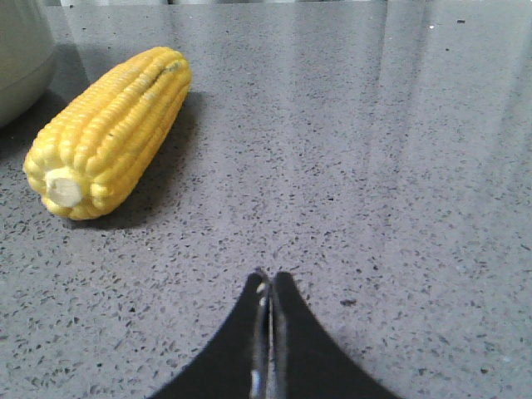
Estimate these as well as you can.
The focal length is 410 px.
So how far away from us is the corn in this picture?
[A] 31.6cm [B] 18.5cm
[B] 18.5cm
3cm wide hole, the corn pass or not
[A] No [B] Yes
[A] No
